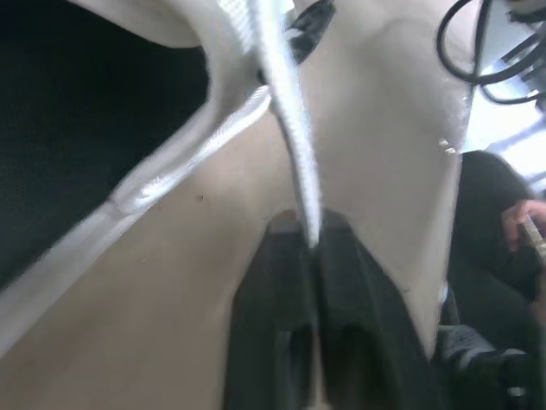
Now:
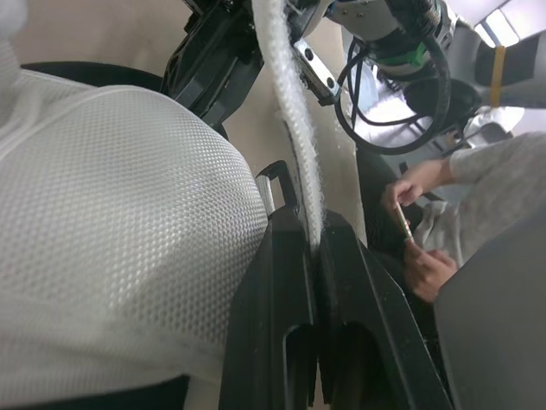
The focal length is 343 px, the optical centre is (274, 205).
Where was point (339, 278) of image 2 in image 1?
on the gripper
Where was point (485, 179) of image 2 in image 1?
out of view
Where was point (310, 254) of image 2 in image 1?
on the gripper
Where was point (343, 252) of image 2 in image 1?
on the gripper
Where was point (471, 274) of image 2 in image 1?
out of view
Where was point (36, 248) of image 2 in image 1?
out of view
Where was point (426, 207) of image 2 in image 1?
out of view
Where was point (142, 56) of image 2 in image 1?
out of view
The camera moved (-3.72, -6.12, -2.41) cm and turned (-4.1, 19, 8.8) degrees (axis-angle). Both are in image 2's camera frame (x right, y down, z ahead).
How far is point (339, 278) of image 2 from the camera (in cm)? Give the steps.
Same point in image 1: it moves with the camera, so can't triangulate
Depth ≈ 6.2 cm
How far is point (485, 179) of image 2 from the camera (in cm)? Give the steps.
Same point in image 1: out of view, so can't triangulate
Depth ≈ 82.4 cm
